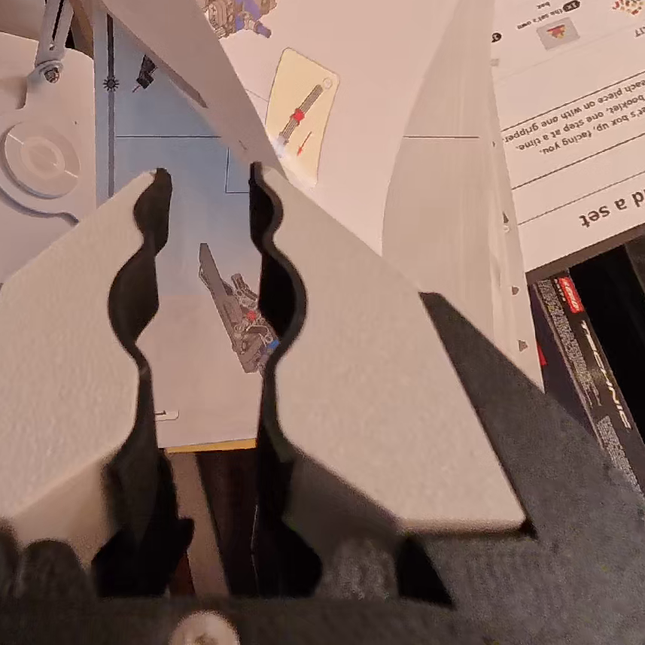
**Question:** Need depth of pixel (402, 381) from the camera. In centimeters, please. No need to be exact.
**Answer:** The camera is 8cm from pixel (402, 381).

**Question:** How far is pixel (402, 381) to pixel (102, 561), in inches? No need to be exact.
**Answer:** Around 14in.

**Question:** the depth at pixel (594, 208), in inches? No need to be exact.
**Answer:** I'd say 13in.

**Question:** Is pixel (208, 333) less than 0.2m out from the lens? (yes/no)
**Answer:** no

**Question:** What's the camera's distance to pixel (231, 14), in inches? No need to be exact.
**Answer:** I'd say 9in.

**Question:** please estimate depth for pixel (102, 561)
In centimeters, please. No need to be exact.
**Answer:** The depth is 38cm.

